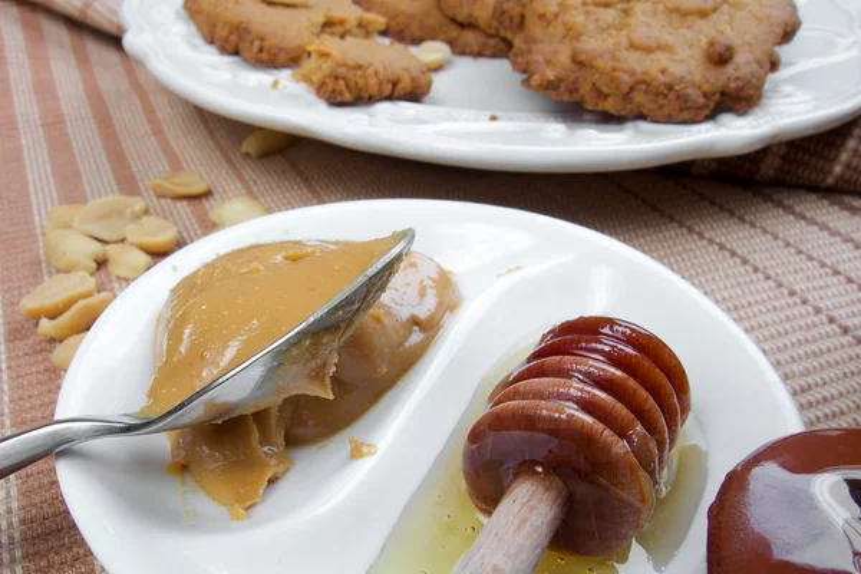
The peanut half at [58, 294] has a depth from the camera of 0.24 m.
Relative to the camera, pixel [270, 112] sits at a depth of 0.28 m.
Between pixel [777, 6] and pixel [68, 247], the object deeper in the scene is pixel [777, 6].
